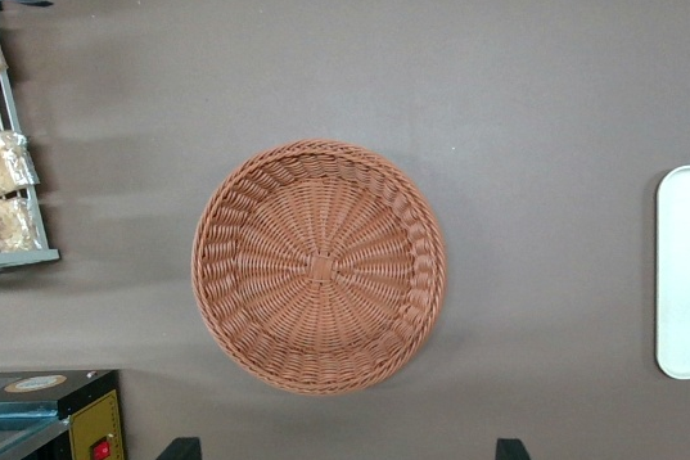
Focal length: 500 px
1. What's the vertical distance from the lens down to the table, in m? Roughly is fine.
0.62
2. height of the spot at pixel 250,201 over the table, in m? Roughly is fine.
0.02
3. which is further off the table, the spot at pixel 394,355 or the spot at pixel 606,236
spot at pixel 394,355
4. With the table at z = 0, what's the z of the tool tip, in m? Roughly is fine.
0.47
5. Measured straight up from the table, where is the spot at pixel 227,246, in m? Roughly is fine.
0.02
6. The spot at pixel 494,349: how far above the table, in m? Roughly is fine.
0.00
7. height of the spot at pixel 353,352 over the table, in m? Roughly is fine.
0.02
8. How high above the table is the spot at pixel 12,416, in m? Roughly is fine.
0.13
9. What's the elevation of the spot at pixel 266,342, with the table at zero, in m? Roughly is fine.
0.02
